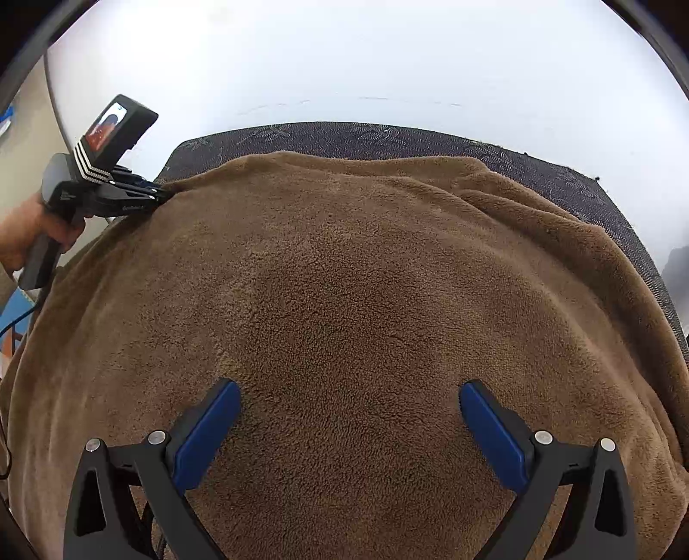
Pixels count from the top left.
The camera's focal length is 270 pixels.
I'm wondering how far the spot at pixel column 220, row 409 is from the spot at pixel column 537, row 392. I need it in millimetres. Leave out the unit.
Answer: 153
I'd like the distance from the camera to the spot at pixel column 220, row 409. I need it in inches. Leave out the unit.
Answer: 3.6
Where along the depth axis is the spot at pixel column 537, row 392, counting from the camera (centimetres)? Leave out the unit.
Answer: 10.9
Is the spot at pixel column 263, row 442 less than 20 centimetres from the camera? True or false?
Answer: true
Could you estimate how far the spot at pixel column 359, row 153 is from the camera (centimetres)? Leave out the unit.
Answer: 29.3
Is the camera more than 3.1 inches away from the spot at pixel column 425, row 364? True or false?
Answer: true
